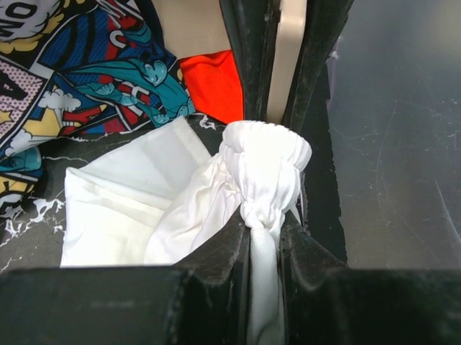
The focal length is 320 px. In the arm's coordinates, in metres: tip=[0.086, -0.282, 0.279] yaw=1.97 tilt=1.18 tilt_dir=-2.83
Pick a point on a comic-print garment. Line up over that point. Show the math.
Comic-print garment: at (71, 73)
Going straight down, the gripper lands at: (265, 211)
Offset right in the image ≈ -0.199 m
Offset up in the image ≈ 0.201 m
Image right, in the arm's axes = (cos(yaw), sin(yaw)) = (cos(1.97), sin(1.97)) = (-0.389, 0.921)
Image up, in the arm's axes = (-sin(yaw), cos(yaw)) = (-0.921, -0.389)
Move = offset right · image right + offset up · image up = -0.199 · (-0.389, 0.921) + 0.201 · (-0.921, -0.389) = (-0.108, -0.261) m
Target = tip + move = (0.086, -0.282) + (-0.108, -0.261) = (-0.022, -0.543) m
Length of the move = √((-0.108)² + (-0.261)²) = 0.282 m
Lined up before the move (within 0.02 m)? 0.282 ≥ 0.02, so no
